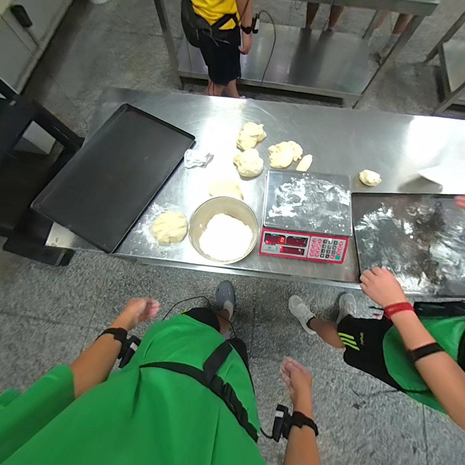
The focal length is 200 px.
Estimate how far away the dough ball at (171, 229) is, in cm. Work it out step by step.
Edge pixels: (150, 227), (187, 227)
Actual size ≈ 14.1 cm
Apparent size = 187 − 150 = 37 px
Distance = focal length × actual size ÷ apparent size = 200 × 14.1 ÷ 37 = 76.2 cm
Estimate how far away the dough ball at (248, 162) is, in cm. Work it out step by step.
Edge pixels: (243, 151), (256, 177)
Actual size ≈ 12.1 cm
Apparent size = √((256 − 243)² + (177 − 151)²) = 29 px
Distance = focal length × actual size ÷ apparent size = 200 × 12.1 ÷ 29 = 83.4 cm
